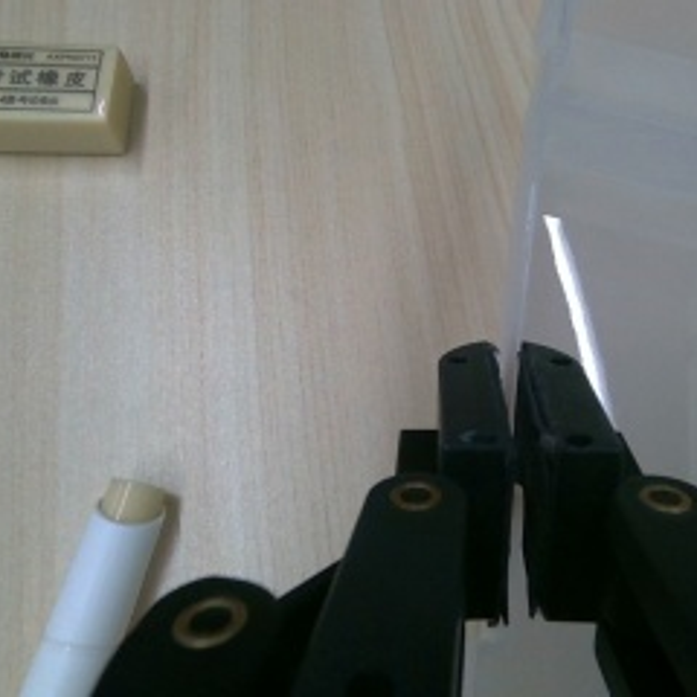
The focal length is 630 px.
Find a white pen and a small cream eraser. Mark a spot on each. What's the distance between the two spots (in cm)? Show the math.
White pen: pixel (100, 579), depth ≈ 11.1 cm
Small cream eraser: pixel (47, 97), depth ≈ 14.0 cm
Difference across the image ≈ 10.1 cm
Depth difference = 14.0 - 11.1 = 2.9 cm
Straight-line distance = √(difference across the image² + depth difference²) = √(10.1² + 2.9²) = 10.5 cm
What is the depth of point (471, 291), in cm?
14.9
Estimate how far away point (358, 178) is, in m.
0.156
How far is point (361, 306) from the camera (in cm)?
14.5
